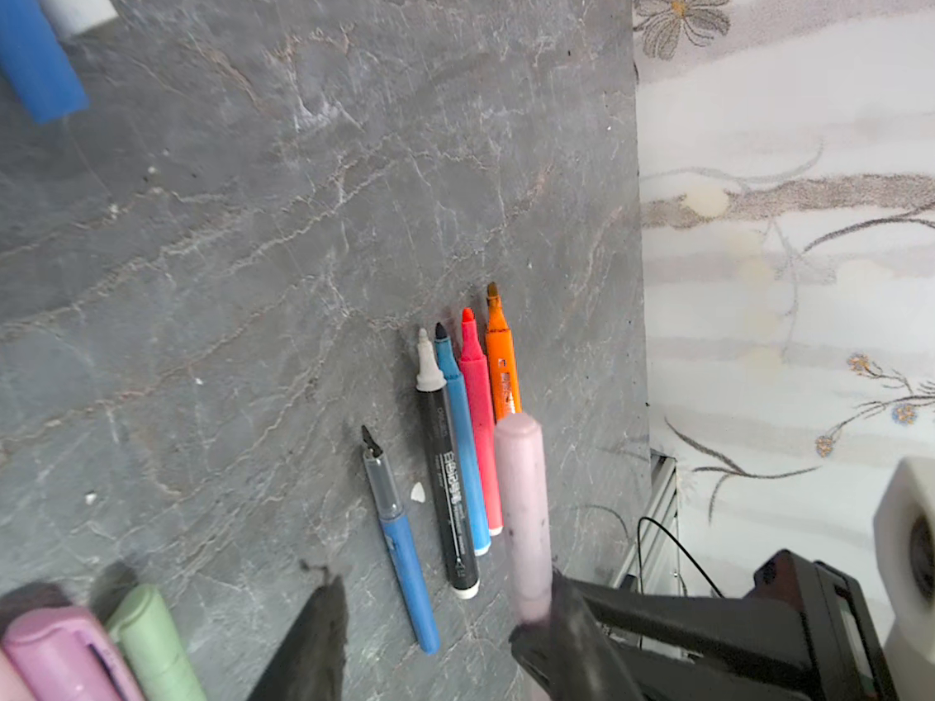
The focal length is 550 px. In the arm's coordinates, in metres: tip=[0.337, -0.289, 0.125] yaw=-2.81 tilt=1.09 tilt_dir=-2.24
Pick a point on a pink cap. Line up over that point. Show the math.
Pink cap: pixel (59, 646)
Where the gripper would land: (112, 498)
Offset right in the image ≈ -0.017 m
Offset up in the image ≈ -0.027 m
Image right, in the arm's axes = (cos(yaw), sin(yaw)) = (cos(-2.81), sin(-2.81)) = (-0.946, -0.326)
Image up, in the arm's axes = (-sin(yaw), cos(yaw)) = (0.326, -0.946)
Move = offset right · image right + offset up · image up = -0.017 · (-0.946, -0.326) + (-0.027) · (0.326, -0.946) = (0.007, 0.031) m
Goal = tip + move = (0.337, -0.289) + (0.007, 0.031) = (0.344, -0.258) m
Distance to move = √(0.007² + 0.031²) = 0.032 m
Lined up before the move (within 0.02 m)? 0.032 ≥ 0.02, so no
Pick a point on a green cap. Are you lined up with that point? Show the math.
Green cap: pixel (142, 628)
Where the gripper would land: (112, 498)
Offset right in the image ≈ 0.002 m
Offset up in the image ≈ -0.031 m
Image right, in the arm's axes = (cos(yaw), sin(yaw)) = (cos(-2.81), sin(-2.81)) = (-0.946, -0.326)
Image up, in the arm's axes = (-sin(yaw), cos(yaw)) = (0.326, -0.946)
Move = offset right · image right + offset up · image up = 0.002 · (-0.946, -0.326) + (-0.031) · (0.326, -0.946) = (-0.012, 0.029) m
Goal = tip + move = (0.337, -0.289) + (-0.012, 0.029) = (0.325, -0.260) m
Distance to move = √((-0.012)² + 0.029²) = 0.031 m
Lined up (within 0.02 m)? 0.031 ≥ 0.02, so no
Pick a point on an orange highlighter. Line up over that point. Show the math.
Orange highlighter: pixel (500, 339)
Where the gripper would land: (112, 498)
Offset right in the image ≈ 0.201 m
Offset up in the image ≈ 0.033 m
Image right, in the arm's axes = (cos(yaw), sin(yaw)) = (cos(-2.81), sin(-2.81)) = (-0.946, -0.326)
Image up, in the arm's axes = (-sin(yaw), cos(yaw)) = (0.326, -0.946)
Move = offset right · image right + offset up · image up = 0.201 · (-0.946, -0.326) + 0.033 · (0.326, -0.946) = (-0.179, -0.097) m
Goal = tip + move = (0.337, -0.289) + (-0.179, -0.097) = (0.158, -0.386) m
Distance to move = √((-0.179)² + (-0.097)²) = 0.204 m
Lined up before the move (within 0.02 m)? 0.204 ≥ 0.02, so no
